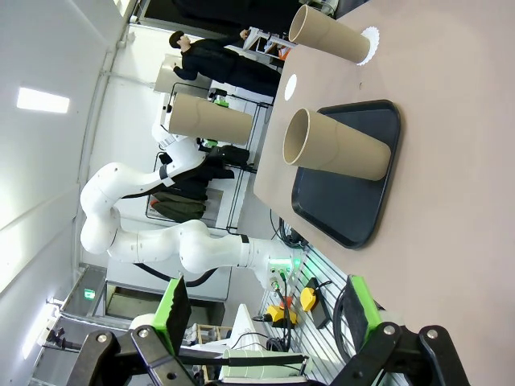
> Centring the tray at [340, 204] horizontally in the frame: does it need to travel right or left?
left
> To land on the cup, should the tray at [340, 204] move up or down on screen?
up
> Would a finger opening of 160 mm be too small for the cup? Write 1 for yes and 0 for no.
0
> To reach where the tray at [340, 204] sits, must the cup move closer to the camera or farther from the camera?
farther
